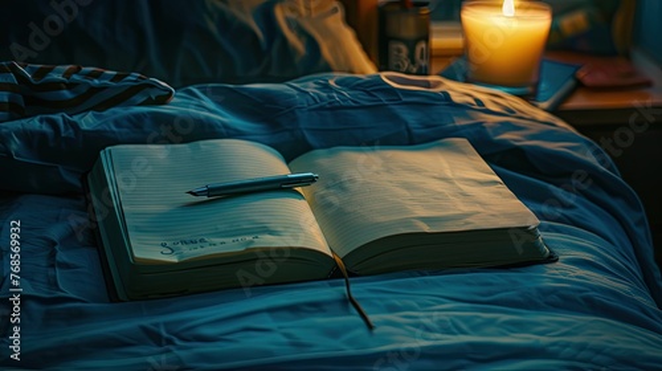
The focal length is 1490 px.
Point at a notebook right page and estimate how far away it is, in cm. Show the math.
Location: (407, 191)
Endpoints: (303, 191), (534, 215)
Apparent span = √((534 - 303)² + (215 - 191)²) = 232 px
Physical span ≈ 16.3 cm
Depth = focal length × physical span / apparent span = 1490 × 16.3 / 232 = 104.7 cm
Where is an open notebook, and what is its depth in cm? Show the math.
Location: (302, 219)
Endpoints: (95, 219), (528, 211)
Apparent span = √((528 - 95)² + (219 - 211)²) = 433 px
Physical span ≈ 28.9 cm
Depth = focal length × physical span / apparent span = 1490 × 28.9 / 433 = 99.4 cm
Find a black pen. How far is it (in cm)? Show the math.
Location: (256, 184)
Endpoints: (187, 192), (318, 176)
Apparent span = √((318 - 187)² + (192 - 176)²) = 132 px
Physical span ≈ 9.0 cm
Depth = focal length × physical span / apparent span = 1490 × 9.0 / 132 = 101.6 cm
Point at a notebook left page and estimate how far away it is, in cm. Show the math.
Location: (205, 219)
Endpoints: (110, 190), (314, 219)
Apparent span = √((314 - 110)² + (219 - 190)²) = 206 px
Physical span ≈ 13.7 cm
Depth = focal length × physical span / apparent span = 1490 × 13.7 / 206 = 99.1 cm
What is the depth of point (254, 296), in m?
0.947
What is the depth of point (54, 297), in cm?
93.7
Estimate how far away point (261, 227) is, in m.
0.968
